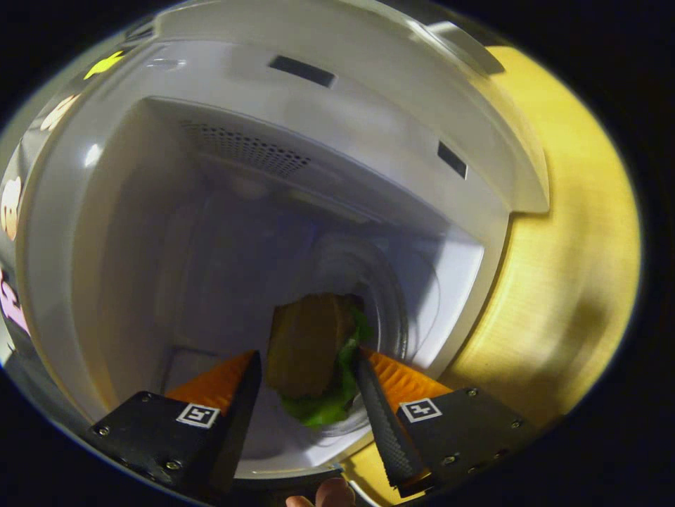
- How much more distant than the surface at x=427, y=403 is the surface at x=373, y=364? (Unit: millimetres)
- 51 millimeters.
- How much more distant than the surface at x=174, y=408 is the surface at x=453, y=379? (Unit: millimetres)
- 100 millimeters.
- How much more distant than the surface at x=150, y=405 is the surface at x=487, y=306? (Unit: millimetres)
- 111 millimeters.
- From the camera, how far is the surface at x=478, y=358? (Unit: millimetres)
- 143 millimeters.
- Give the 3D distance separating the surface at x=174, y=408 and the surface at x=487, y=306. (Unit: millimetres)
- 216 millimeters.
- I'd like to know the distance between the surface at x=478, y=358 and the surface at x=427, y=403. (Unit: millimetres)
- 112 millimeters.
